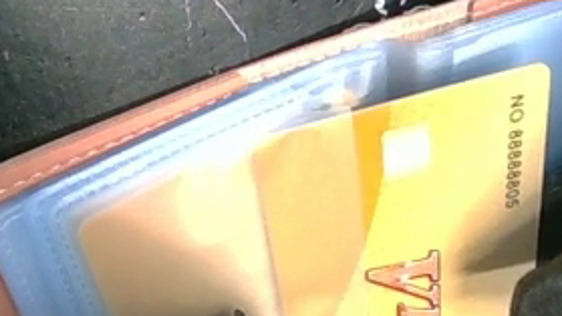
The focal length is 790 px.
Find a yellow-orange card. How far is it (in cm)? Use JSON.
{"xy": [399, 258], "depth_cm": 15.2}
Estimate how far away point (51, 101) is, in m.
0.12
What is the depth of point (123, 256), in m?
0.13
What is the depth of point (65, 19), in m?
0.11
